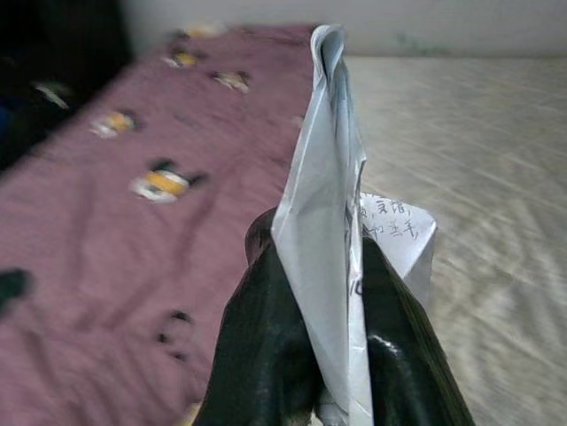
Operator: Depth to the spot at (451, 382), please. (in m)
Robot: 0.058 metres
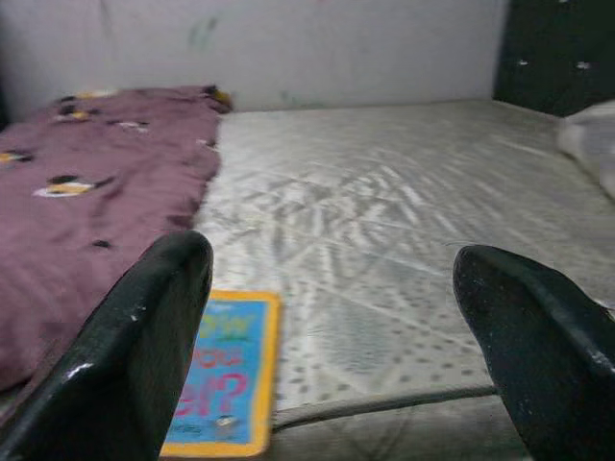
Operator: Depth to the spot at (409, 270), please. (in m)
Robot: 0.476 metres
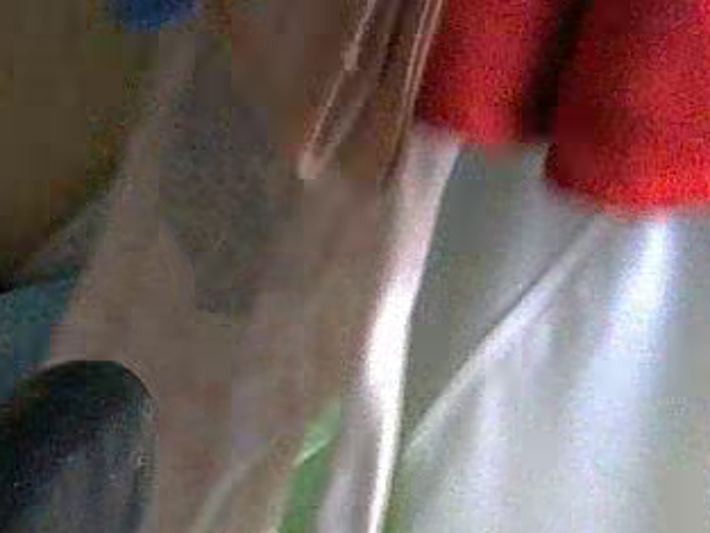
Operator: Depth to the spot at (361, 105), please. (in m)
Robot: 0.154 metres
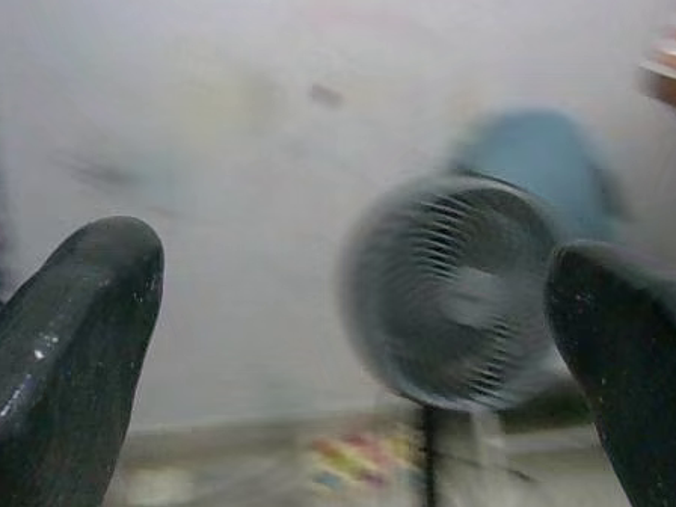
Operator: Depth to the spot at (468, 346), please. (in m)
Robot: 0.684 metres
